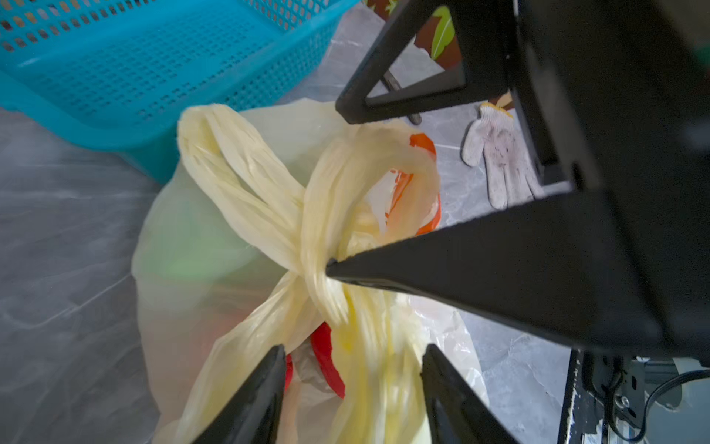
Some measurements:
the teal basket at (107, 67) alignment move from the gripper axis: 27.6 cm left, then 10.5 cm up.
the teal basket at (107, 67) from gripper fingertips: 39.2 cm.
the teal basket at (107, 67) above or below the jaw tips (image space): Above.
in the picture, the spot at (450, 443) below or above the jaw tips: Below.
